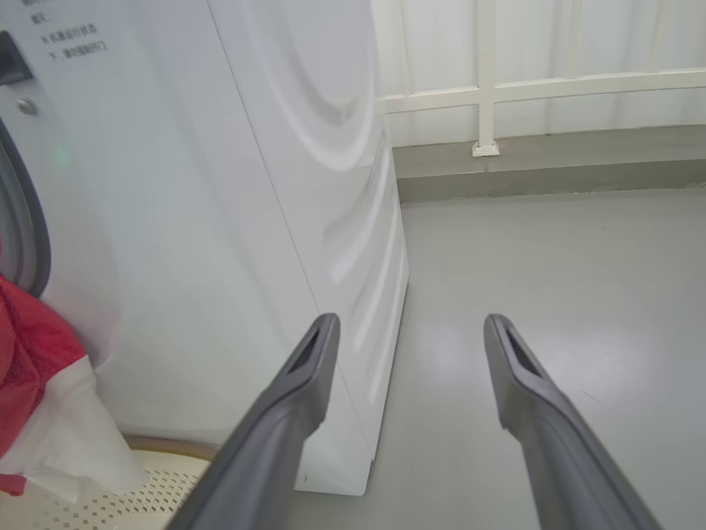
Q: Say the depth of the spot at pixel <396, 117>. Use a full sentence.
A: Judging by eye, the spot at pixel <396, 117> is 111.4 centimeters from the camera.
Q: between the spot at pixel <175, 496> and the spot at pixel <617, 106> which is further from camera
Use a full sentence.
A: When the spot at pixel <175, 496> and the spot at pixel <617, 106> are compared by camera distance, the farther is the spot at pixel <617, 106>.
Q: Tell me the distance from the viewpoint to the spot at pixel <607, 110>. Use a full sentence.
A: The range from the camera to the spot at pixel <607, 110> is 102.0 centimeters.
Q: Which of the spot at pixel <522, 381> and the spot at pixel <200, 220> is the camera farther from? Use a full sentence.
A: Of the spot at pixel <522, 381> and the spot at pixel <200, 220>, the more distant from the viewpoint is the spot at pixel <200, 220>.
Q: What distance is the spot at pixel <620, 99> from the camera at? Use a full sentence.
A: Measured from the camera, the spot at pixel <620, 99> is 99.8 centimeters away.
